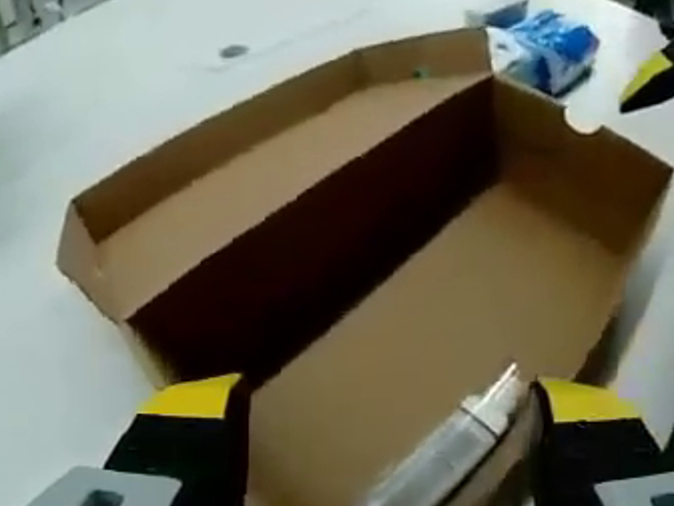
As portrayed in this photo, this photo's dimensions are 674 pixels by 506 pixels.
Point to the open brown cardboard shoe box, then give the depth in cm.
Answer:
(382, 221), 27.7 cm

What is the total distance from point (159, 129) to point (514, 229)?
0.359 m

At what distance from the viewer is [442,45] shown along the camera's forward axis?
0.306 metres

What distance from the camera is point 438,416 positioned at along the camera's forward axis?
22.4 centimetres

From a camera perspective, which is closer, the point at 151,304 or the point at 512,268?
the point at 151,304

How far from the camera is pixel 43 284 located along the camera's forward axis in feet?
0.981

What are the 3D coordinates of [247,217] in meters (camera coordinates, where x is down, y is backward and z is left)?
(-0.017, -0.216, 0.046)

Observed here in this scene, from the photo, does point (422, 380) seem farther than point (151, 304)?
Yes

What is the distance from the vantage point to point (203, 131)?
0.323m

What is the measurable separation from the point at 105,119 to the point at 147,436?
46.8cm

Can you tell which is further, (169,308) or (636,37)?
(636,37)

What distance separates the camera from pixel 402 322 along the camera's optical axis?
0.861ft

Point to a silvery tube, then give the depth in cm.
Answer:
(438, 456), 18.7 cm

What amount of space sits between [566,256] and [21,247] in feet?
1.548

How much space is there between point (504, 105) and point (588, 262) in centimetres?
13.4

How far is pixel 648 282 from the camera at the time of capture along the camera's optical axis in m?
0.260

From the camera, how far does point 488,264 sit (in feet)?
0.926

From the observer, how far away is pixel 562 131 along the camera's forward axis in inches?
10.30

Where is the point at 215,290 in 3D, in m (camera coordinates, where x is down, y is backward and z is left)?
(0.019, -0.208, 0.061)
